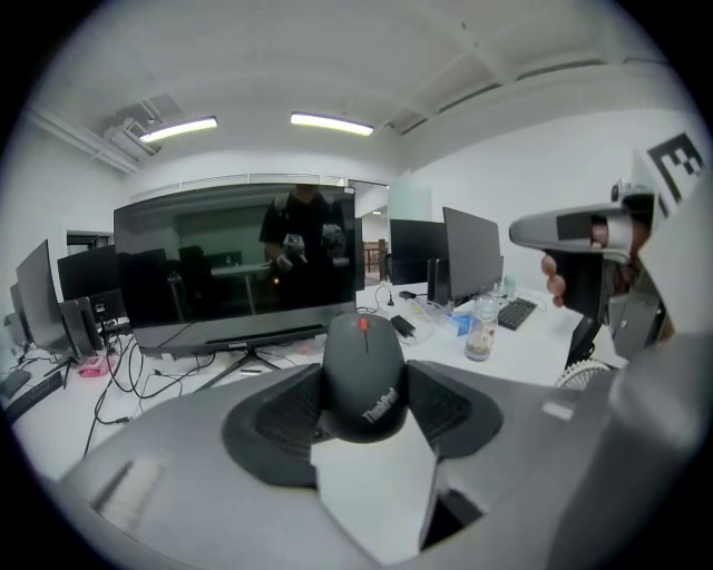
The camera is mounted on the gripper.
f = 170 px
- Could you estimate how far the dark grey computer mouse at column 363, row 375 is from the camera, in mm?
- 80 mm
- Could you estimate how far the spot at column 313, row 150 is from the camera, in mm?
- 2364 mm
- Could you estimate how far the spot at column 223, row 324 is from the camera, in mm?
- 307 mm
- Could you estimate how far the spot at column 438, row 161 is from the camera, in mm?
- 2250 mm
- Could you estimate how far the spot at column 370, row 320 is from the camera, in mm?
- 101 mm
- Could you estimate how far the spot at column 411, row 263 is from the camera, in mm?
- 897 mm
